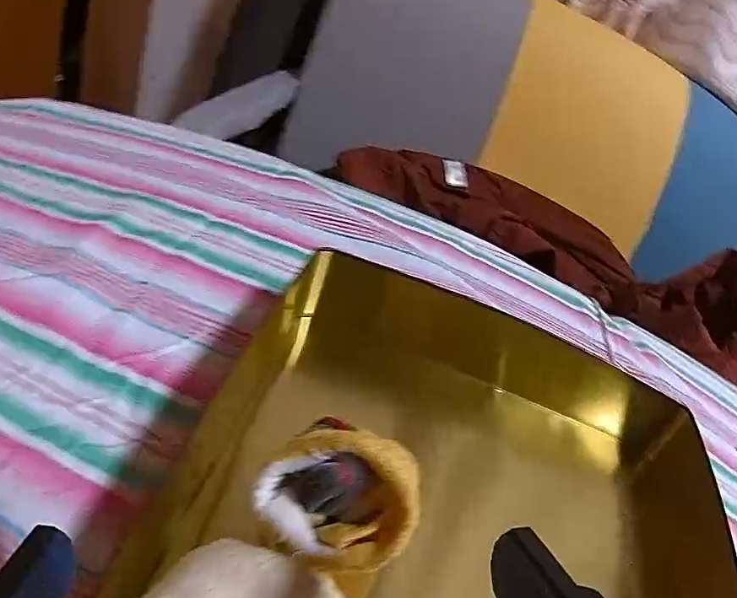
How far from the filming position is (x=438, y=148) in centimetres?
98.0

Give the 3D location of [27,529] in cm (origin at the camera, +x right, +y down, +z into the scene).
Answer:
(-13.5, 8.9, 15.8)

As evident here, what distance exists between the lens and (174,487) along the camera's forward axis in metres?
0.156

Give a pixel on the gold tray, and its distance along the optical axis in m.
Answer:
(496, 348), 0.320 m

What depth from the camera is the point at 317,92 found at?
0.970 m

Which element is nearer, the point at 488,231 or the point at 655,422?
the point at 655,422

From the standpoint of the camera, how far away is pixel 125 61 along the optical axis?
113.8 centimetres

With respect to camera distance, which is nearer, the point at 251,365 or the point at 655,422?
the point at 251,365

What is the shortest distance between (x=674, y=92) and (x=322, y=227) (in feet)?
3.033

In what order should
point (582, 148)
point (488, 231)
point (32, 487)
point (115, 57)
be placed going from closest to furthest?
point (32, 487) → point (488, 231) → point (582, 148) → point (115, 57)

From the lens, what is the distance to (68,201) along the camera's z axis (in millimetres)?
361

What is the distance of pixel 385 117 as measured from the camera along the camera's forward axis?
38.27 inches

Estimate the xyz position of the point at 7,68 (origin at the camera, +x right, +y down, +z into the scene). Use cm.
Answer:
(-63.6, -46.8, 72.7)

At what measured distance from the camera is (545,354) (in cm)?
31.6

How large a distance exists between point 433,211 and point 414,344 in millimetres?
589

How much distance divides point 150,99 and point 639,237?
4.206 ft

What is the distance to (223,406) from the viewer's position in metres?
0.196

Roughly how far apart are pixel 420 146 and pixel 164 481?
925 millimetres
